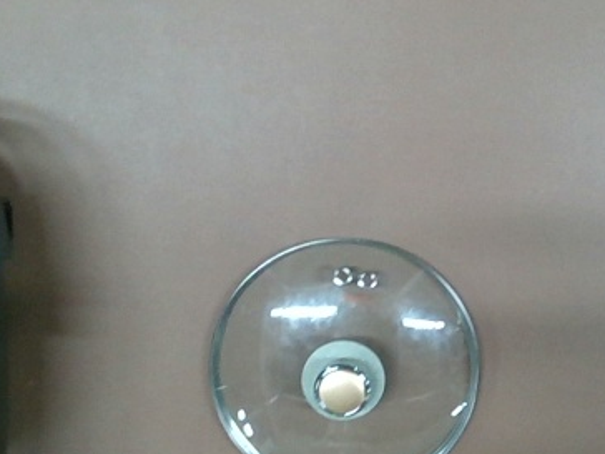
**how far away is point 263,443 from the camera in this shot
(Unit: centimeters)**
59.0

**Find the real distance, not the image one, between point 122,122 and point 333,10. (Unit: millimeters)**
203

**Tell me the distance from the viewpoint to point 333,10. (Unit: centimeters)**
54.8

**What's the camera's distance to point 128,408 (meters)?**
0.599

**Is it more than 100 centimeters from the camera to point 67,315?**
No.

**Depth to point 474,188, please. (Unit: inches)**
21.7

